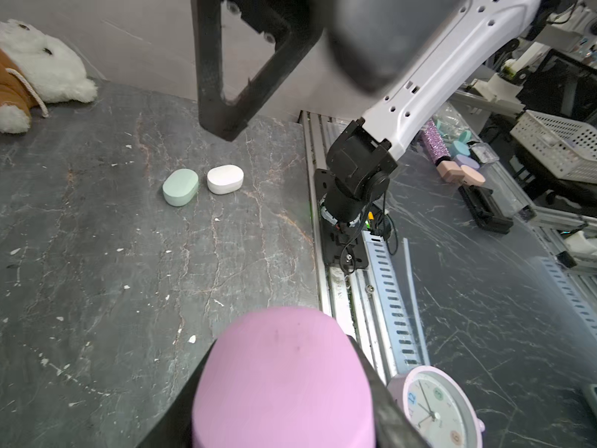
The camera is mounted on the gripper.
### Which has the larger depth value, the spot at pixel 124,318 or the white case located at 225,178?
The white case located at 225,178 is more distant.

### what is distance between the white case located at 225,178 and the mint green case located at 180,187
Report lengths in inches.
2.7 inches

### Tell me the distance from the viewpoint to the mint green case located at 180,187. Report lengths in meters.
I'd estimate 0.359 meters.

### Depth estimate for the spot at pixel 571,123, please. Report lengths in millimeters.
Roughly 1028 millimeters from the viewpoint.

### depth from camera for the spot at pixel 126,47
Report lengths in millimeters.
502 millimeters, roughly.

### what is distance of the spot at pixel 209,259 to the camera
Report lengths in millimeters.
It's about 333 millimeters away.

